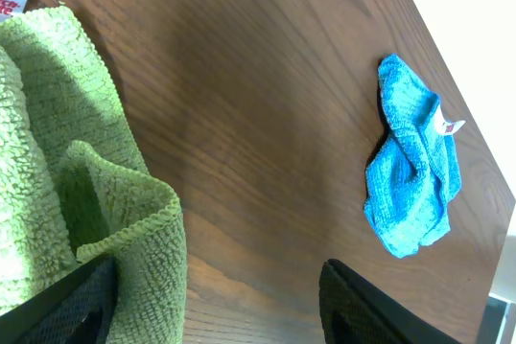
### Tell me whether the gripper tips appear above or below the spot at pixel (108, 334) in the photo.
above

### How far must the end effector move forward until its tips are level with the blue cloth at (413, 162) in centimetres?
19.1cm

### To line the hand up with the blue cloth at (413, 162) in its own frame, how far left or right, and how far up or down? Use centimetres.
17.8cm right, 4.1cm down

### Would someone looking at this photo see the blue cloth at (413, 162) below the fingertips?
no

